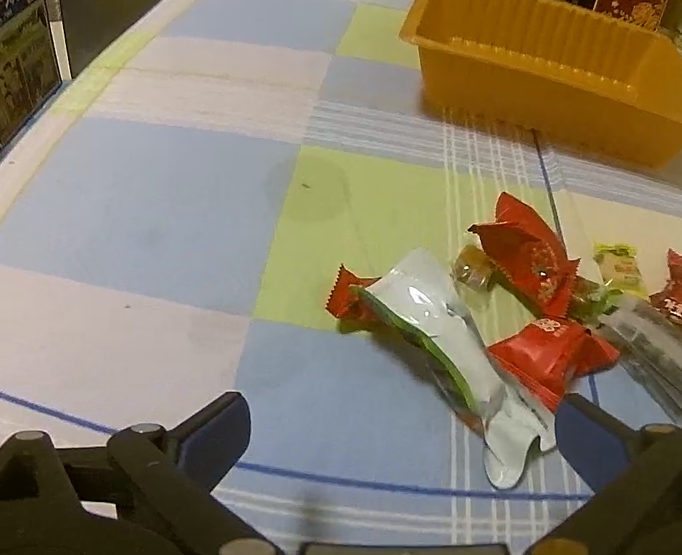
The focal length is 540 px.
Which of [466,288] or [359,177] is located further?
[359,177]

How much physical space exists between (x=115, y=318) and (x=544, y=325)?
0.698 ft

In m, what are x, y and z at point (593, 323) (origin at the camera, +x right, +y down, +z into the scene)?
(0.140, 0.026, 0.275)

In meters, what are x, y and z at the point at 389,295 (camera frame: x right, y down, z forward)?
(0.022, 0.008, 0.242)

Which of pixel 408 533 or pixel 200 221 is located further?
pixel 200 221

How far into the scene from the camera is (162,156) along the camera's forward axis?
0.340 meters

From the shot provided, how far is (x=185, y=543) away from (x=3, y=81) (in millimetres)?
915

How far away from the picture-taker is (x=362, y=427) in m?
0.229

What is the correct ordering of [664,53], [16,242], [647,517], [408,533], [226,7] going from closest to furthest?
[647,517], [408,533], [16,242], [664,53], [226,7]

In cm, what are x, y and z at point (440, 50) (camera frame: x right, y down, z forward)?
(6.8, -16.1, 35.1)

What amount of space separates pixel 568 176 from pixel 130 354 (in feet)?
1.057

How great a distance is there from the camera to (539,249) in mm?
264

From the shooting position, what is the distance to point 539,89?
0.362m

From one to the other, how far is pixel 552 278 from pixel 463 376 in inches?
3.37

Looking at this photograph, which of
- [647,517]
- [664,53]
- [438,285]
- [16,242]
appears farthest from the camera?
[664,53]

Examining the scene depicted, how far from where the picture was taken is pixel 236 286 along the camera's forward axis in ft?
0.903

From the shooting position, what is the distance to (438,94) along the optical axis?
403 mm

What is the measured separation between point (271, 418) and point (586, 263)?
21.5 centimetres

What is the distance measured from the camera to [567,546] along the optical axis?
59mm

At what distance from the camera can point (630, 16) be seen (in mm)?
595

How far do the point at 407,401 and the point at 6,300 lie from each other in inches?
8.55

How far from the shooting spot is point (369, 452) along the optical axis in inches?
8.72

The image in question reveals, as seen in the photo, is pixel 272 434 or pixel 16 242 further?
pixel 16 242
